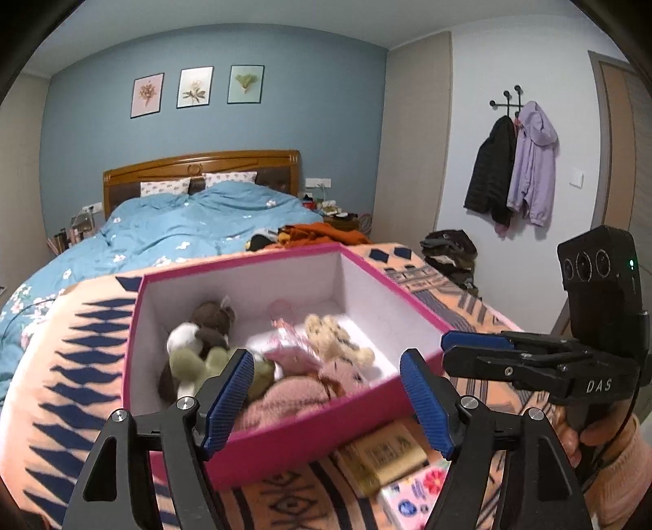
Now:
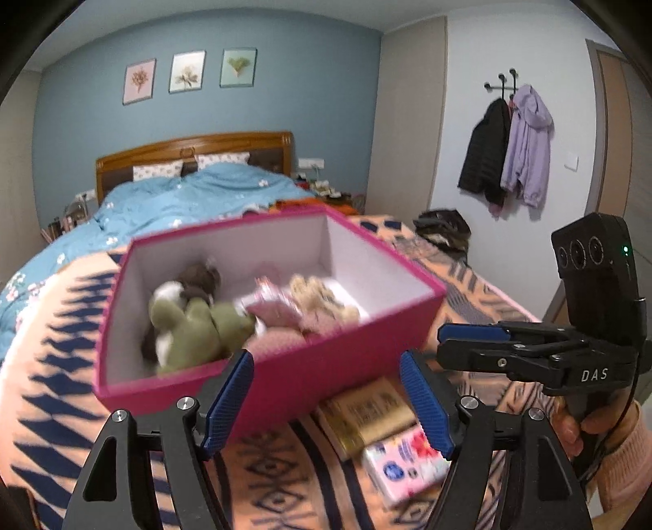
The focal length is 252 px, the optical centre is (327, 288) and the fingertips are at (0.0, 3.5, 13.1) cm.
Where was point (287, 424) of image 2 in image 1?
[307, 466]
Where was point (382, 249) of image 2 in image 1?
[398, 293]
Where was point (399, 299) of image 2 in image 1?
[411, 340]
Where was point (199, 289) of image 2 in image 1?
[214, 331]
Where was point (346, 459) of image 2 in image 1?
[363, 497]
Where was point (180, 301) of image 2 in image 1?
[197, 347]
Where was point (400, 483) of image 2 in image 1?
[413, 518]
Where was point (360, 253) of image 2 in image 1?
[374, 292]
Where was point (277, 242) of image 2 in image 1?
[291, 279]
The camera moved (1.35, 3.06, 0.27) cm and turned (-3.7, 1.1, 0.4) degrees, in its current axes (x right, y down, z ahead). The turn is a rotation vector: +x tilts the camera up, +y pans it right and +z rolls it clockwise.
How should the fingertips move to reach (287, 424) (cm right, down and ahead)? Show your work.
Same point in image 1: (307, 466)
Lens distortion: too large to triangulate
Depth ~ 19.8 cm
Right of the camera ~ -3.6 cm
Down from the camera ~ 12.1 cm
From the fingertips = (right, down, depth) - fingertips = (-3.6, 12.1, 19.8) - (0.0, 3.5, 13.1) = (-3.6, 8.6, 6.7) cm
Would closing now pinch that exact spot? no
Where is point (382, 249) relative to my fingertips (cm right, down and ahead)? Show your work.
Same point in image 1: (398, 293)
Lens distortion: small
Corrected for the turn = (398, 293) rotated by (3.7, -1.1, -0.4) degrees = (393, 276)
Disparity in y = 276 - 249 = 27 px
Pixels from centre = 276 - 288 = -12 px
Depth = (focal length * move down - pixels from centre * move ahead) / disparity = (252 * 3.06 - (-12) * 0.27) / 27 = (771.12 - (-3.24)) / 27 = 774.36 / 27 = 28.7 cm
Right of the camera = (x - centre x) * depth / focal length = (382 - 327) * 28.7 / 252 = 6.3 cm
Down from the camera = (y - centre y) * depth / focal length = (249 - 288) * 28.7 / 252 = -4.4 cm
From the fingertips = (right, down, depth) - fingertips = (6.3, -4.4, 28.7) - (0.0, 3.5, 13.1) = (6.3, -7.9, 15.6) cm
Would closing now pinch that exact spot? no
